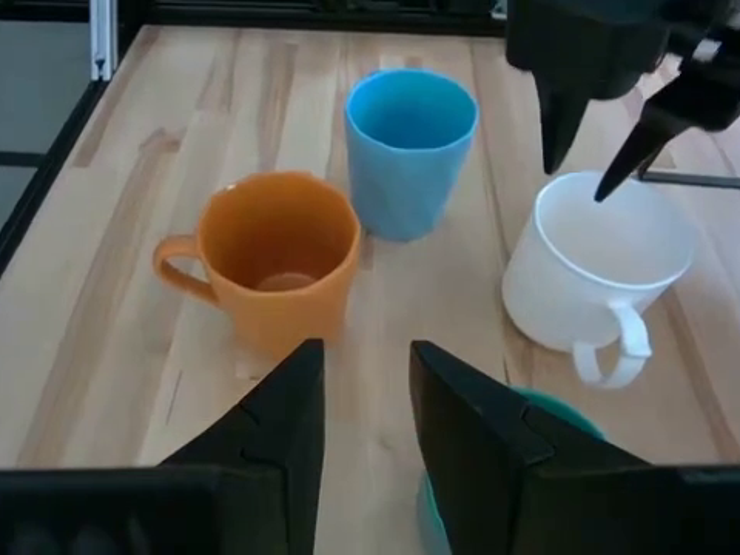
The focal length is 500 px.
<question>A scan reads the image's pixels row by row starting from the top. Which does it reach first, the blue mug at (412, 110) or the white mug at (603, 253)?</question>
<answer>the blue mug</answer>
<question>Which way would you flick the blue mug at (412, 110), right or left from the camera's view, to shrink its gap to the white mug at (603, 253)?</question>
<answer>right</answer>
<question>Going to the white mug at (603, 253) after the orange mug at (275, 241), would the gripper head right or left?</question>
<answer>right</answer>
